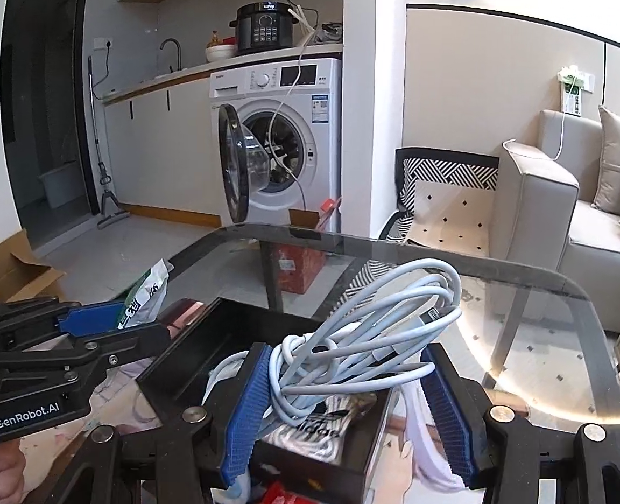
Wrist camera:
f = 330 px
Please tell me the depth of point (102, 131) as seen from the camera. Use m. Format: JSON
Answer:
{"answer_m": 1.908}
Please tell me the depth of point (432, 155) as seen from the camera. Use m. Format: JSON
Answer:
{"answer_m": 1.546}
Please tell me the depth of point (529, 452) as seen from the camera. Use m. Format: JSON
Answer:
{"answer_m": 0.052}
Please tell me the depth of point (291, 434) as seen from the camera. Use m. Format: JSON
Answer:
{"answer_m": 0.203}
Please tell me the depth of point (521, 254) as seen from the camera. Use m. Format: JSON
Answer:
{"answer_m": 0.865}
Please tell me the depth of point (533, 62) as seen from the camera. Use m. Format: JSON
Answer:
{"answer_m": 1.110}
